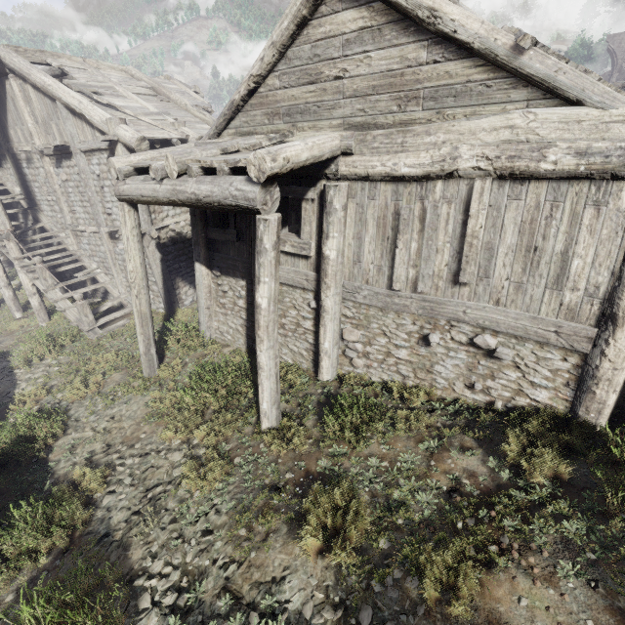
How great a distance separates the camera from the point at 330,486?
15.4ft

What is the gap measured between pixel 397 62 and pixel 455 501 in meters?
6.78

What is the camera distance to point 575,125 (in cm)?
415

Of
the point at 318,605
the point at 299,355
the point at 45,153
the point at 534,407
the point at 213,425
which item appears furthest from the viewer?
the point at 45,153

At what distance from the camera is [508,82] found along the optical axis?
4.42m

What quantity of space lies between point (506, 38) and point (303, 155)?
10.3 ft

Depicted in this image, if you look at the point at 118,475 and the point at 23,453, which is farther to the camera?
the point at 23,453

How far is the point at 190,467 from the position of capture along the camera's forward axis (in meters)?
5.90

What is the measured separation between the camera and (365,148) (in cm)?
586

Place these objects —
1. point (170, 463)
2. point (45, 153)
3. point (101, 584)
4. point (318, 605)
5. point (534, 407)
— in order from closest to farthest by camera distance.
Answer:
point (318, 605)
point (101, 584)
point (534, 407)
point (170, 463)
point (45, 153)

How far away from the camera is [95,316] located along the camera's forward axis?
13.3 metres

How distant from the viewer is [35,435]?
7.70m

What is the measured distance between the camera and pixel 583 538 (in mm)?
3531

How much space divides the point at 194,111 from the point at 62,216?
7.27 m

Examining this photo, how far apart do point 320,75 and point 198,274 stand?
20.2 ft

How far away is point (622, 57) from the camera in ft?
154

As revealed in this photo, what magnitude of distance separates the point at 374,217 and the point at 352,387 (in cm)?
383

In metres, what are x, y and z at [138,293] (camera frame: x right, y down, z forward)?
(-4.56, -0.50, 8.17)

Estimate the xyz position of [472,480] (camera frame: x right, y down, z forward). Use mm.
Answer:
(2361, 2491, 4621)

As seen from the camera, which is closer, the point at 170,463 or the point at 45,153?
the point at 170,463

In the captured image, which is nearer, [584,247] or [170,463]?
[584,247]

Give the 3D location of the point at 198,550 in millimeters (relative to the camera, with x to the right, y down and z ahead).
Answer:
(-1660, 3469, 4559)

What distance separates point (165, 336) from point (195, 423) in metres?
4.75
